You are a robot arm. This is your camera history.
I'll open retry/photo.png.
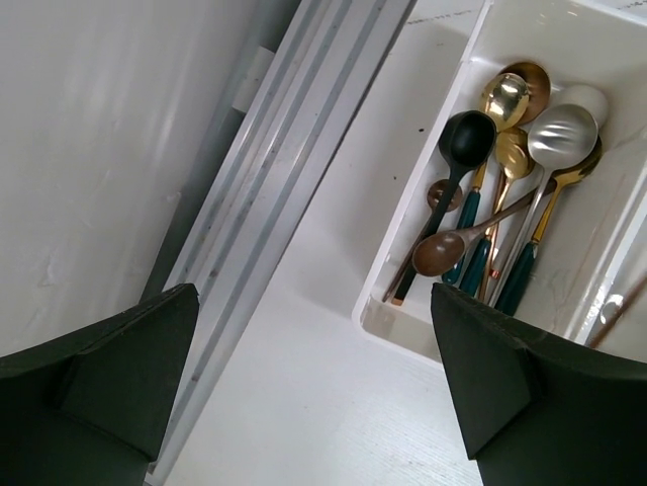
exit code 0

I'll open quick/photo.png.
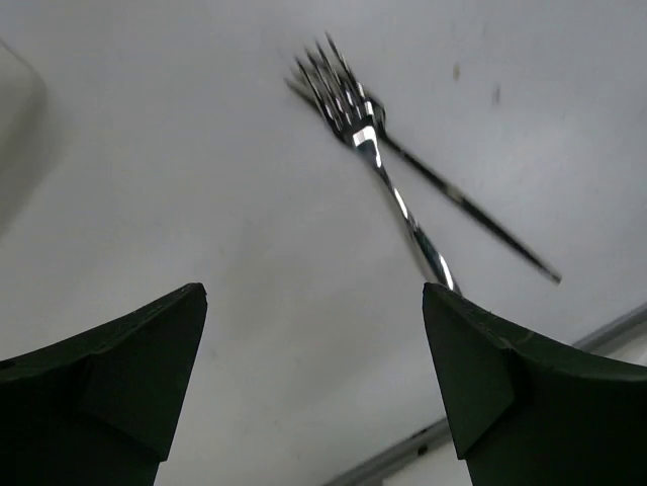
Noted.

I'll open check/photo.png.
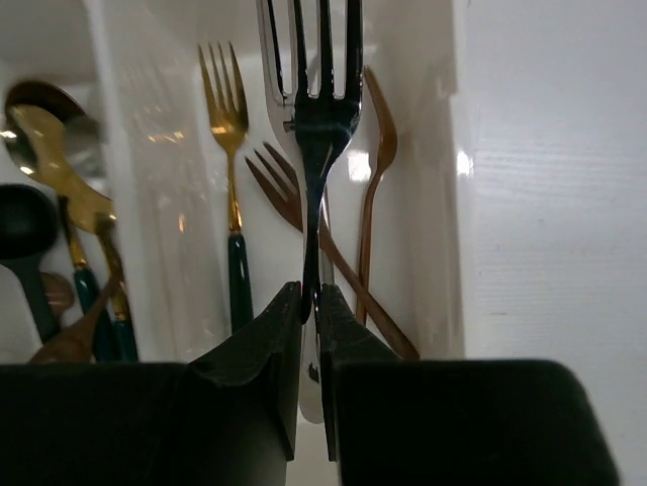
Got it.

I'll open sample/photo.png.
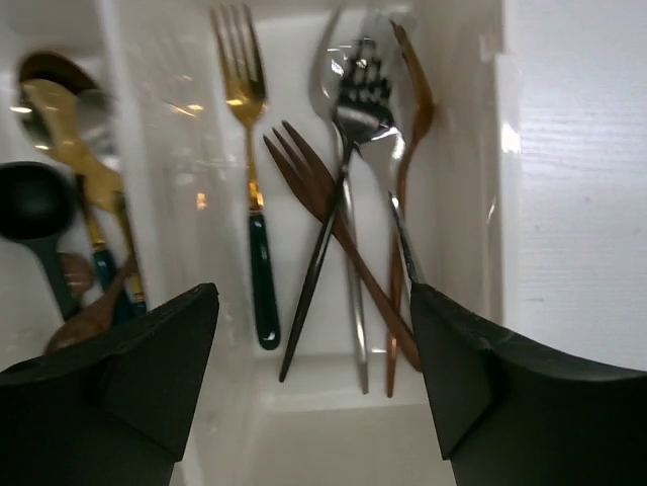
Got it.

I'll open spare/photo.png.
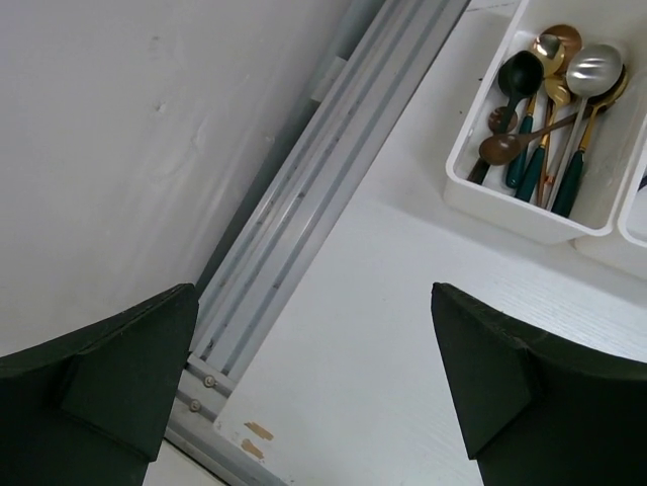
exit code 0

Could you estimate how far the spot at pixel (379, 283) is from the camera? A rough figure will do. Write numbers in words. four hundred nineteen millimetres
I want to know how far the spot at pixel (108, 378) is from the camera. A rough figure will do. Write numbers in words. ninety millimetres
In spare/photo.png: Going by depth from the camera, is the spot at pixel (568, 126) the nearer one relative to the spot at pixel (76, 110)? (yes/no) no
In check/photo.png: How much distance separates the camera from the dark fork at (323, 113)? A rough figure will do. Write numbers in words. one hundred eighteen millimetres
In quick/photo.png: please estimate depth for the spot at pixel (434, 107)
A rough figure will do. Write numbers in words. two hundred twenty-nine millimetres
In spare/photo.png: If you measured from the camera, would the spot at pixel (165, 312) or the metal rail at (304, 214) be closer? the spot at pixel (165, 312)
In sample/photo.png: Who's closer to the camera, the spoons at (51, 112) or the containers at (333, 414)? the spoons
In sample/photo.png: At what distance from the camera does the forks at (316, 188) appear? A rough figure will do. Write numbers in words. two hundred thirty millimetres
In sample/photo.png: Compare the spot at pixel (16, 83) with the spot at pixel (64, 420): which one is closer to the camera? the spot at pixel (64, 420)
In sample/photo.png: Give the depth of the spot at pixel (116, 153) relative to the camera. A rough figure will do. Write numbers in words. two hundred eleven millimetres
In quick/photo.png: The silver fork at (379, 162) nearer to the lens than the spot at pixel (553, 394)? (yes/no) no
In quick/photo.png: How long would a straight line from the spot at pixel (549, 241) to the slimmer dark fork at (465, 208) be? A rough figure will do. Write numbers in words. sixty-two millimetres
